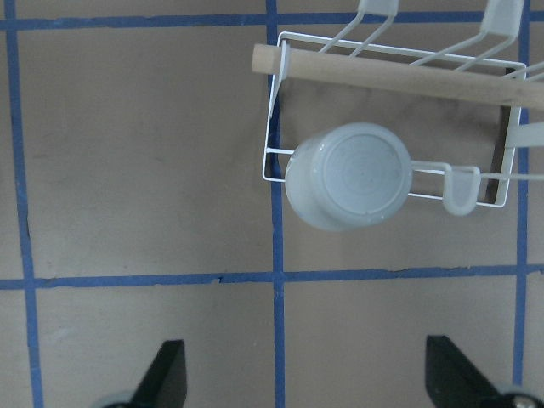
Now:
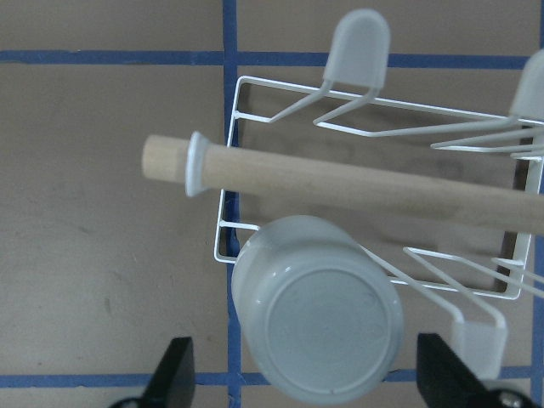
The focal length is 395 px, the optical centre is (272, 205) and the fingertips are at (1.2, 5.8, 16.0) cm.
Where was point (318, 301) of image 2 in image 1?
[356, 155]
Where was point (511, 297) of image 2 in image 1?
[499, 205]
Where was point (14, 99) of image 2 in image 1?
[102, 56]
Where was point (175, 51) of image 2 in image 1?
[228, 14]
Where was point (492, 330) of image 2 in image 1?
[471, 176]
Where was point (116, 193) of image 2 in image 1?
[183, 129]
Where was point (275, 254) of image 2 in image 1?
[326, 133]
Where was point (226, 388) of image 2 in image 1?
[272, 284]
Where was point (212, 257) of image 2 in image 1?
[260, 178]
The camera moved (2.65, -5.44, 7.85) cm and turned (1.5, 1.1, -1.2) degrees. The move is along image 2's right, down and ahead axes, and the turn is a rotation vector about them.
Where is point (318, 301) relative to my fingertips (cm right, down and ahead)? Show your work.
Same point in image 1: (356, 155)
Lens distortion: small
With the camera's turn undone = (356, 155) rotated by (-1.5, -1.1, 1.2) degrees = (349, 167)
Disparity in y = 167 - 301 = -134 px
Pixels from centre = 167 - 205 = -38 px
Depth = (focal length * move down - pixels from centre * move ahead) / disparity = (395 * (-5.44) - (-38) * 7.85) / (-134) = (-2148.8 - (-298.3)) / (-134) = -1850.5 / (-134) = 13.8 cm
Right of the camera = (x - centre x) * depth / focal length = (318 - 272) * 13.8 / 395 = 1.6 cm
Down from the camera = (y - centre y) * depth / focal length = (301 - 205) * 13.8 / 395 = 3.4 cm
From the fingertips = (right, down, depth) - fingertips = (1.6, 3.4, 13.8) - (1.2, 5.8, 16.0) = (0.4, -2.4, -2.2) cm
If I closed now, would that point be between the fingertips? no
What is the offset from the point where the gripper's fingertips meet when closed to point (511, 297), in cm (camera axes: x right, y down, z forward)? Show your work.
Same point in image 1: (499, 205)
Lens distortion: small
With the camera's turn undone = (499, 205) rotated by (-1.5, -1.1, 1.2) degrees = (489, 220)
Disparity in y = 220 - 297 = -77 px
Pixels from centre = 220 - 205 = 15 px
Depth = (focal length * move down - pixels from centre * move ahead) / disparity = (395 * (-5.44) - 15 * 7.85) / (-77) = (-2148.8 - 117.75) / (-77) = -2266.55 / (-77) = 29.4 cm
Right of the camera = (x - centre x) * depth / focal length = (511 - 272) * 29.4 / 395 = 17.8 cm
Down from the camera = (y - centre y) * depth / focal length = (297 - 205) * 29.4 / 395 = 6.8 cm
From the fingertips = (right, down, depth) - fingertips = (17.8, 6.8, 29.4) - (1.2, 5.8, 16.0) = (16.6, 1.0, 13.4) cm
If I closed now, would that point be between the fingertips? no
